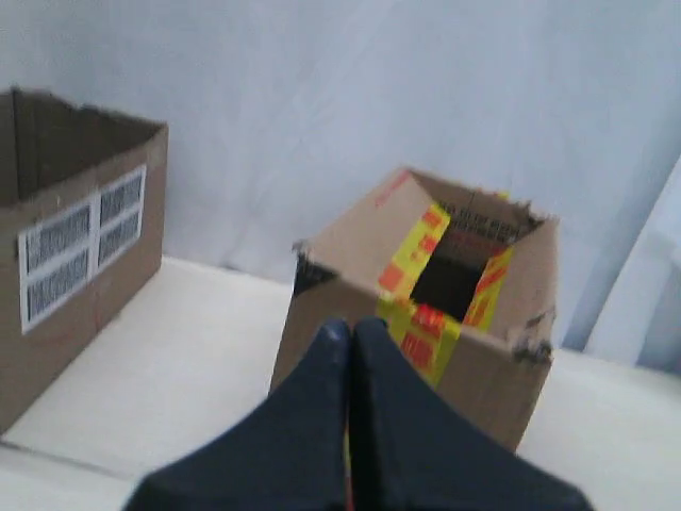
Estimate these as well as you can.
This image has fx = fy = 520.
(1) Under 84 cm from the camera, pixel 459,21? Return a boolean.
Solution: true
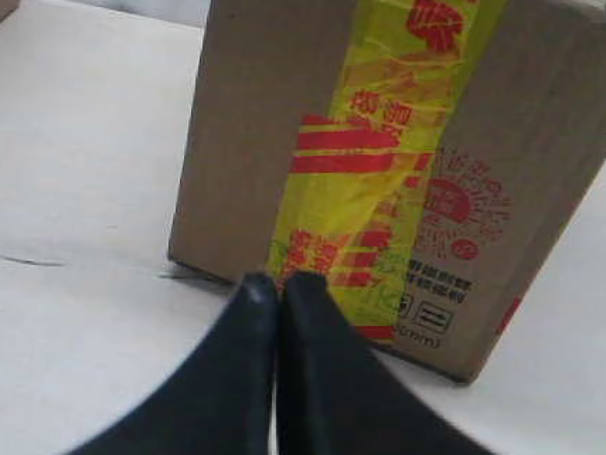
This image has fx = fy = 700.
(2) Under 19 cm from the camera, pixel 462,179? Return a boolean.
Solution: false
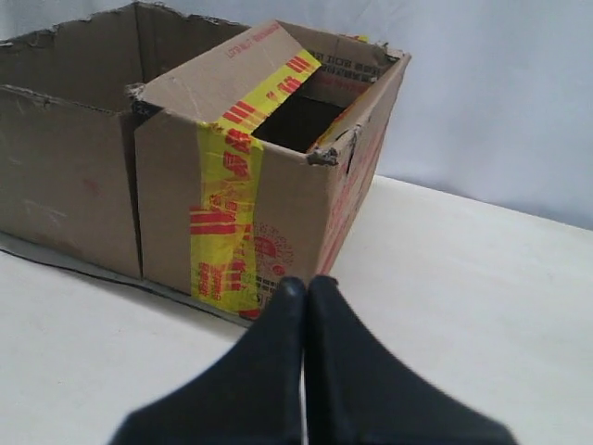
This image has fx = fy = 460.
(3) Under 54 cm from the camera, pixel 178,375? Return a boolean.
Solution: true
